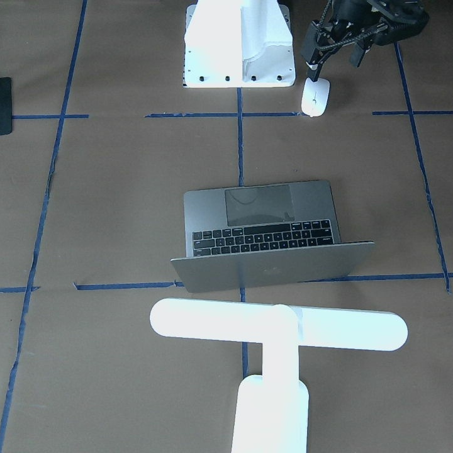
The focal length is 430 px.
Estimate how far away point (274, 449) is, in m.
0.41
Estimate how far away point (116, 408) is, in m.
0.74
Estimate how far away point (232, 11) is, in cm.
91.0
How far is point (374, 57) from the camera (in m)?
1.09
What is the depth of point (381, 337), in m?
0.46
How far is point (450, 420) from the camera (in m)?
0.75
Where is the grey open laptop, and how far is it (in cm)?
(220, 245), 85.2 cm
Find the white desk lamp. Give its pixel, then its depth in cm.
(271, 413), 42.3 cm
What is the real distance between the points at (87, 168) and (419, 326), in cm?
74.7
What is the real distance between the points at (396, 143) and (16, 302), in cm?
84.3
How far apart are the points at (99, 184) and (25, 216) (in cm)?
15.5
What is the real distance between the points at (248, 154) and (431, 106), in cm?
45.5
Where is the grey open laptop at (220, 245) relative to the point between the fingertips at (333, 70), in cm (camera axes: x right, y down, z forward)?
-20.4, 29.8, 12.2
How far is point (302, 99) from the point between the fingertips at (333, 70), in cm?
27.4
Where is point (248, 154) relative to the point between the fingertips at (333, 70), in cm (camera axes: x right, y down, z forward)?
-15.5, 10.1, 22.8
